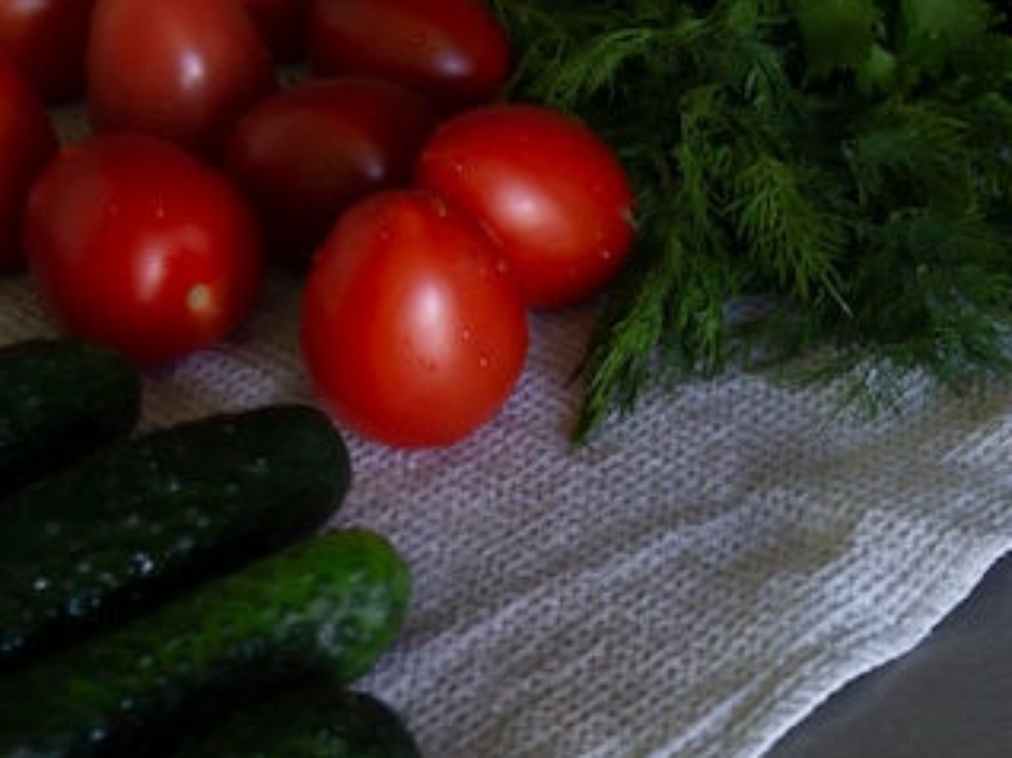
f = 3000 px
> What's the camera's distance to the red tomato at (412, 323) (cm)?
approximately 63.4 centimetres
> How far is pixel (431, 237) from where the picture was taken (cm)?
approximately 63.6 centimetres
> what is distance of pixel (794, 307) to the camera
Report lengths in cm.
approximately 70.6 centimetres
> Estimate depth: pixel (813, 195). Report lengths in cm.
approximately 69.5 centimetres
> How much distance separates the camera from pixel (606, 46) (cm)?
approximately 70.4 centimetres
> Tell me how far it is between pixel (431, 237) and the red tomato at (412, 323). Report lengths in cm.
approximately 1.9 centimetres
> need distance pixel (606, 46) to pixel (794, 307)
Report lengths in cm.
approximately 7.5 centimetres
